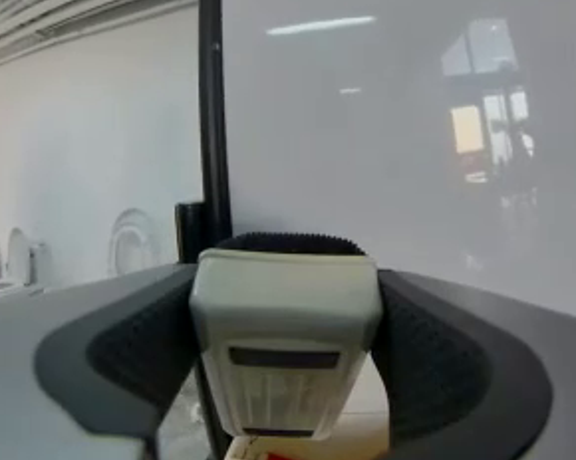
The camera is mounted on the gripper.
Tell me which of the point at (364, 223) and the point at (167, 30) sits nearer to the lens.
Of the point at (364, 223) and the point at (167, 30), the shallower in depth is the point at (364, 223).
What distance separates the point at (322, 143) from the camera?
The point at (322, 143) appears at a camera distance of 197 millimeters.
Are the camera and the point at (541, 58) more than 300 millimeters apart? (yes/no)
No
I want to know how far the point at (306, 175) is from the camera.
In this image, the depth of the point at (306, 175) is roughly 204 millimeters.
What's the distance to the point at (380, 254) from the camera position?
The photo places the point at (380, 254) at a depth of 208 millimeters.
What's the distance to the point at (475, 145) from the camera position?
Looking through the camera, the point at (475, 145) is about 180 millimeters away.
